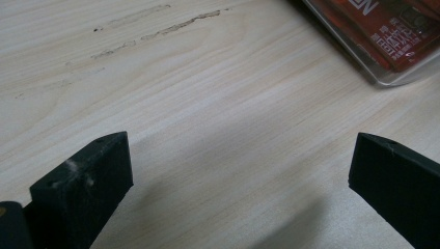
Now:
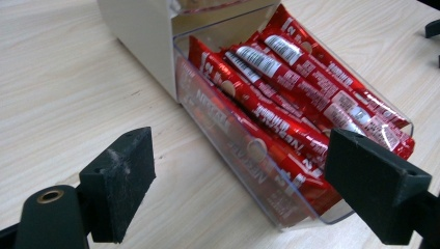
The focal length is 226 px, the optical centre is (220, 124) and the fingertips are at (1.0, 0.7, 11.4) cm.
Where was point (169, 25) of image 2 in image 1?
out of view
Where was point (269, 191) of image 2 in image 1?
[376, 25]
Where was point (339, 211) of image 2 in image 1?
out of view
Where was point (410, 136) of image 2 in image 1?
out of view
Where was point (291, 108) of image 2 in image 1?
out of view
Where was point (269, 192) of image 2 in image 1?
[376, 26]
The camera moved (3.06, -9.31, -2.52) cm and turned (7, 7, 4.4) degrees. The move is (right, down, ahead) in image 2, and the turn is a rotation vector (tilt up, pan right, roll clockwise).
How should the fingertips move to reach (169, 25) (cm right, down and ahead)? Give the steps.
Same point in image 1: out of view, so can't triangulate
Depth ≈ 15.0 cm
Right of the camera = (x − centre x) × depth / focal length = (169 − 220) × 15.0 / 226 = -3.4 cm
Down from the camera = (y − centre y) × depth / focal length = (25 − 124) × 15.0 / 226 = -6.6 cm
Offset = (right, down, depth) − fingertips = (-3.4, -6.6, 15.0) − (1.0, 0.7, 11.4) = (-4.4, -7.3, 3.6) cm
Is that point where the fingertips would close? no
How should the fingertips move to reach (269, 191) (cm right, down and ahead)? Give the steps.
Same point in image 1: (376, 25)
Lens distortion: small
Without the rotation = (376, 25) rotated by (-7, -7, -4.4) degrees = (327, 53)
Disparity in y = 53 − 191 = -138 px
Pixels from centre = 53 − 124 = -71 px
Depth = (focal length × move down − pixels from centre × move ahead) / disparity = (226 × (-9.31) − (-71) × (-2.52)) / (-138) = (-2104.06 − 178.92) / (-138) = -2282.98 / (-138) = 16.5 cm
Right of the camera = (x − centre x) × depth / focal length = (269 − 220) × 16.5 / 226 = 3.6 cm
Down from the camera = (y − centre y) × depth / focal length = (191 − 124) × 16.5 / 226 = 4.9 cm
Offset = (right, down, depth) − fingertips = (3.6, 4.9, 16.5) − (1.0, 0.7, 11.4) = (2.6, 4.2, 5.1) cm
Is that point where the fingertips would close? no
